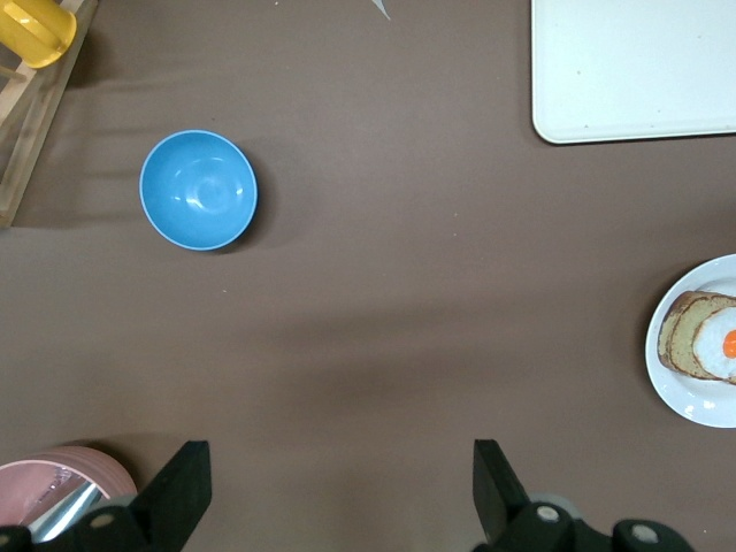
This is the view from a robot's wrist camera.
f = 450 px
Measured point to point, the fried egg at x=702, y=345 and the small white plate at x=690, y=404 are 8 centimeters apart.
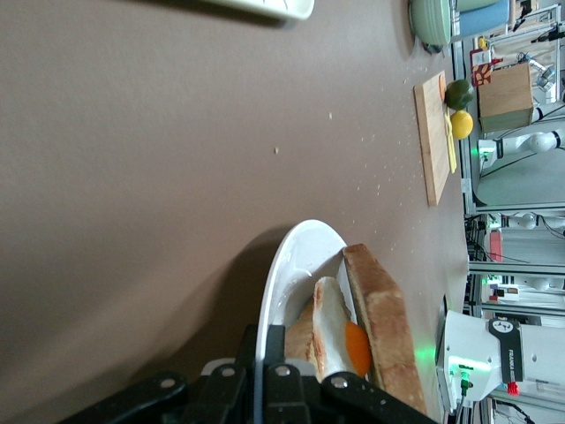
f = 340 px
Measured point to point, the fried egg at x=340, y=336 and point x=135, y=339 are 11 centimeters apart.
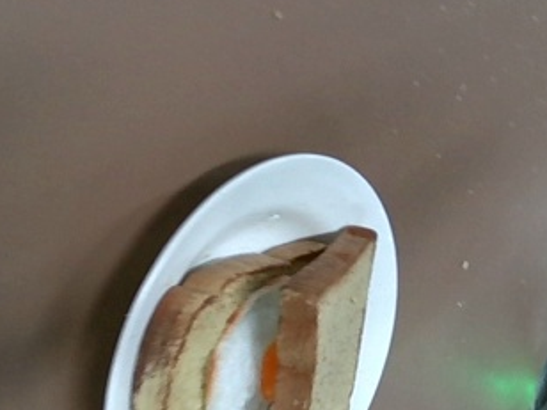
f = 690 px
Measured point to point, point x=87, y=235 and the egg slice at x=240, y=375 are 11 centimeters apart.
